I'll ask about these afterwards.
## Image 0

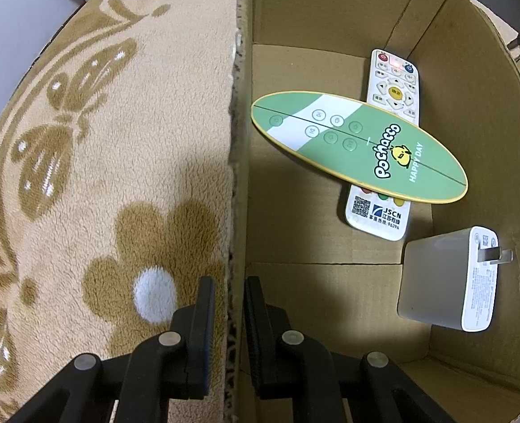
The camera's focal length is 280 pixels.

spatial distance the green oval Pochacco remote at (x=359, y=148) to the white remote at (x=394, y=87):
7 cm
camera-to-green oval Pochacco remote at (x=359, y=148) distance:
15 cm
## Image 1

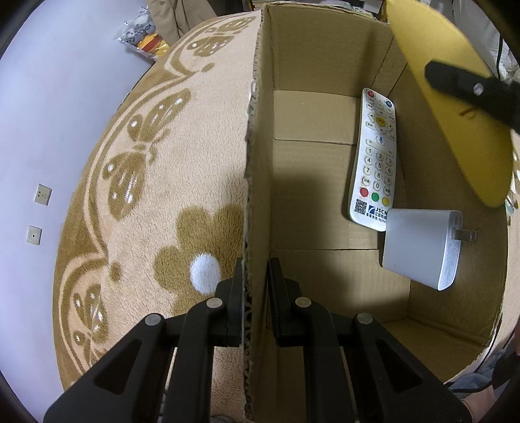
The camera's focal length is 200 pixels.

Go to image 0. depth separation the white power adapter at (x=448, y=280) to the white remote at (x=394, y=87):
5 cm
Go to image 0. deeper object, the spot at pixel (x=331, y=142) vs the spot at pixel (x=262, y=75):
The spot at pixel (x=262, y=75)
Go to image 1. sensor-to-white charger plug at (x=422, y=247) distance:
10 cm
